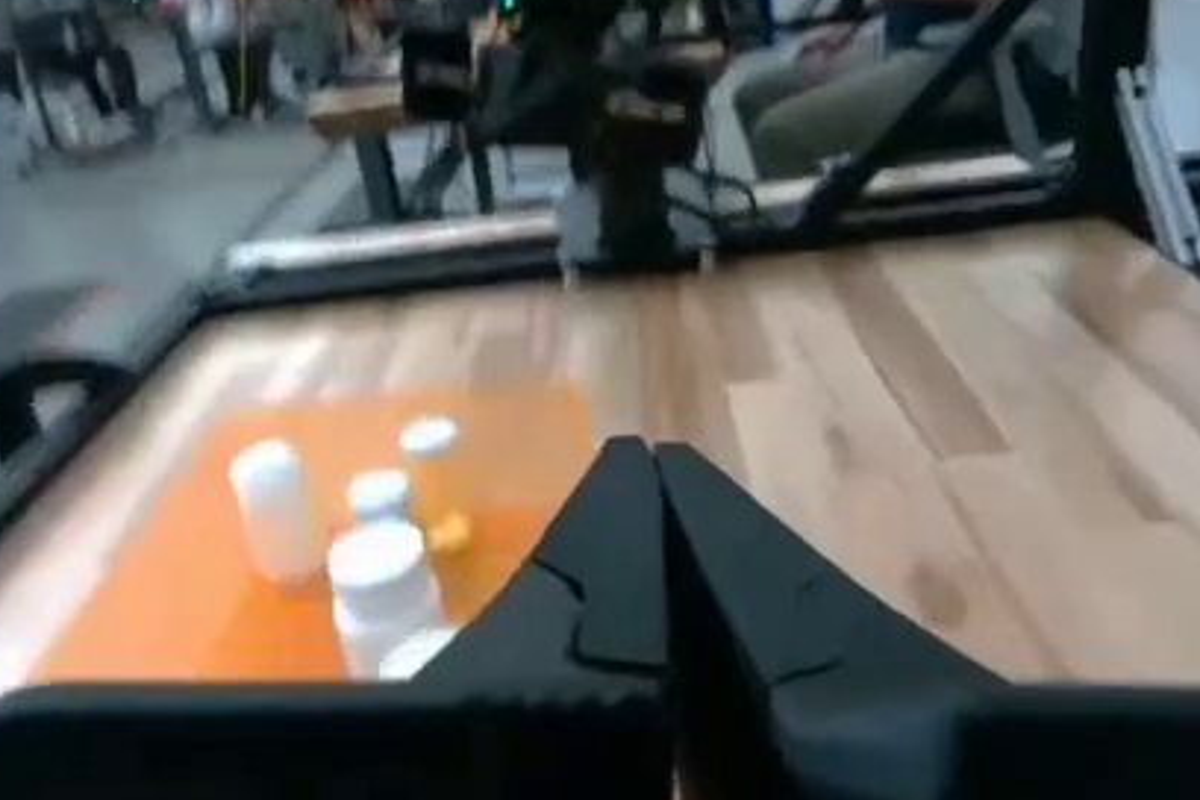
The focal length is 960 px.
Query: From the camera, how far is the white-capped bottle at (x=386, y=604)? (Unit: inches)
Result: About 13.3 inches from the camera.
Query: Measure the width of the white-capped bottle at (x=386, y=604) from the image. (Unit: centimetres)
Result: 3.8 centimetres
